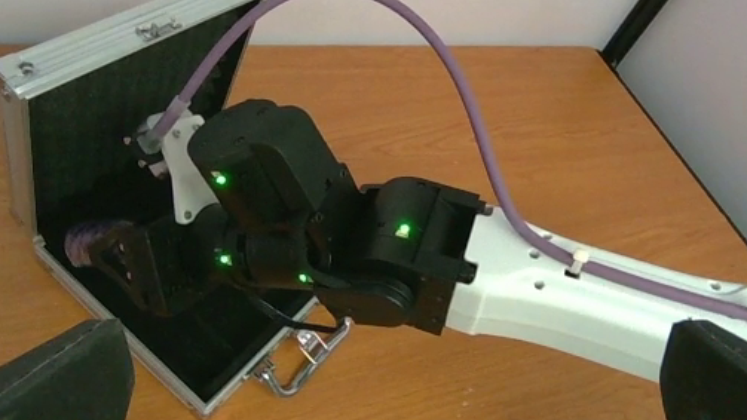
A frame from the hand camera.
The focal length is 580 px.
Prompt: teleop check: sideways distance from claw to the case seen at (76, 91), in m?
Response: 0.214 metres to the left

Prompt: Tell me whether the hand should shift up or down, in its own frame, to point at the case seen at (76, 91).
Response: Down

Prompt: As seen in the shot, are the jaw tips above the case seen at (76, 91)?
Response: No

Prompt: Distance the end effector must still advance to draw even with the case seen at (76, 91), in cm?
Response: Roughly 29.2 centimetres

